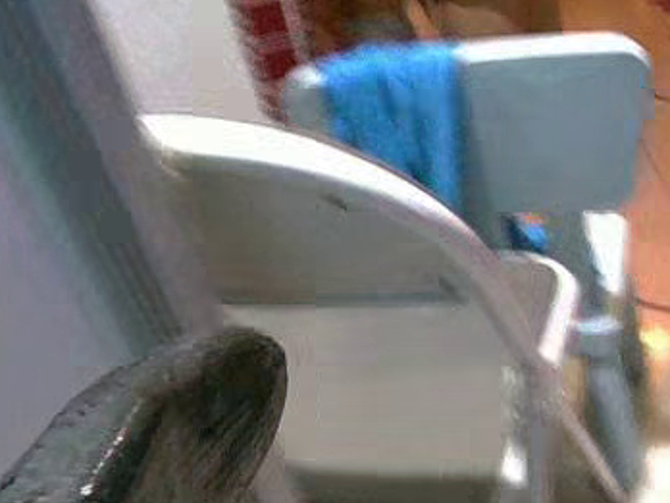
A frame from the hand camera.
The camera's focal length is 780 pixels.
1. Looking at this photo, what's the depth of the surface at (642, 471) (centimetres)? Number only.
104.0
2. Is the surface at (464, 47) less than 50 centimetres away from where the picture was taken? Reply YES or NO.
NO
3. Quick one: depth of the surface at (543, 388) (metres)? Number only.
0.557
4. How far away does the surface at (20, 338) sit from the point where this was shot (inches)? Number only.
13.2
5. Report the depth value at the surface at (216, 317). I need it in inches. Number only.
14.7
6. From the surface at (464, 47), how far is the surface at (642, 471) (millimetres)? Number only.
647
